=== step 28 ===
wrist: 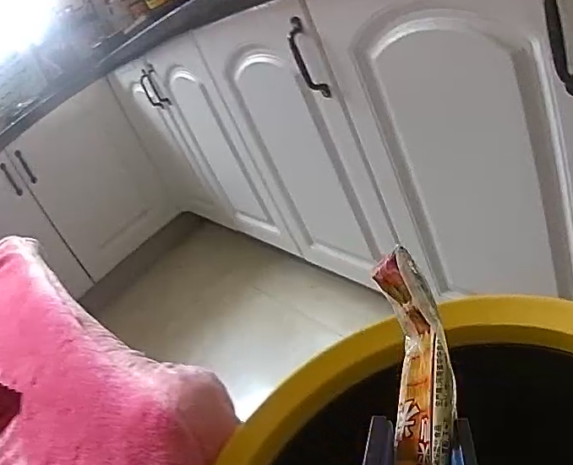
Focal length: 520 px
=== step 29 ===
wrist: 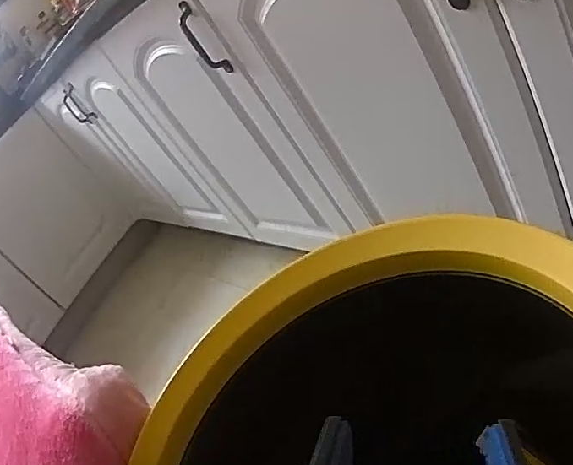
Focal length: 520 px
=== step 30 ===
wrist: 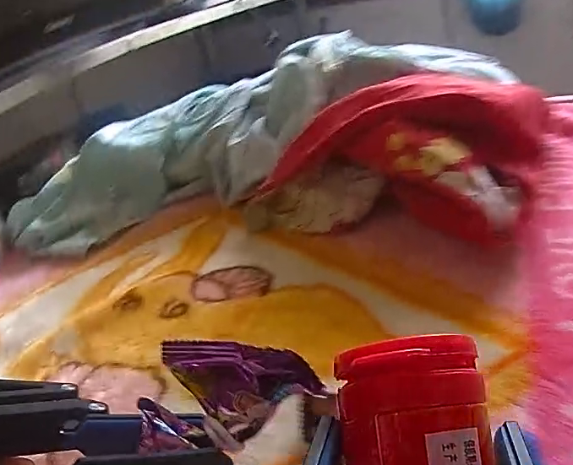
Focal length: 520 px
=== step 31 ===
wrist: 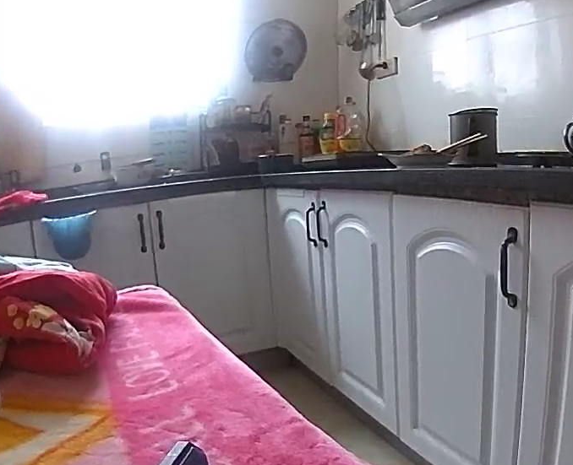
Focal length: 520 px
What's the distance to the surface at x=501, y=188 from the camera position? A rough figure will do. 747 millimeters
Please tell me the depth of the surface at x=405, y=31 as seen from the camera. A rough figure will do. 1928 millimeters
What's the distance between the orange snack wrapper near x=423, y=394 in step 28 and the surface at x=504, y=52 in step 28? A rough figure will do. 432 millimeters
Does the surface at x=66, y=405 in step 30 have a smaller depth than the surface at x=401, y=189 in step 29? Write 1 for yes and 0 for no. 1
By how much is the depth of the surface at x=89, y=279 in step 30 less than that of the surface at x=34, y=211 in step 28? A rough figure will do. 1093 millimeters
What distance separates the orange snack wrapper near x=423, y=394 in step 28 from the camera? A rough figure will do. 111 millimeters
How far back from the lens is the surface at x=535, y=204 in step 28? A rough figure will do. 528 millimeters
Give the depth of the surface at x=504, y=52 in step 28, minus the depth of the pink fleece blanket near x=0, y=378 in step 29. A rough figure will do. 94 millimeters
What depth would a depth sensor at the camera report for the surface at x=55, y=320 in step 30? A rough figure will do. 475 millimeters
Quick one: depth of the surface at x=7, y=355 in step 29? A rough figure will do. 397 millimeters
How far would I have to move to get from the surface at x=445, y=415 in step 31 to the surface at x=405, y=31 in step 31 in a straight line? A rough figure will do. 1527 millimeters
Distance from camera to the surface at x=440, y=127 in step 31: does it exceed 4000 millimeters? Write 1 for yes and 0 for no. 0
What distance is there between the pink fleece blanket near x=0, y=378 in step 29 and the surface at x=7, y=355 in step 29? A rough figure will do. 49 millimeters
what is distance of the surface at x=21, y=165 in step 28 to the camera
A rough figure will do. 1570 millimeters
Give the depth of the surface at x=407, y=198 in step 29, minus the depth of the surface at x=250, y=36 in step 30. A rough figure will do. -933 millimeters
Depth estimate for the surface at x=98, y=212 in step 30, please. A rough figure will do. 636 millimeters
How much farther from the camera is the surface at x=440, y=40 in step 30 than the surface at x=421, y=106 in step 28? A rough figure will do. 826 millimeters
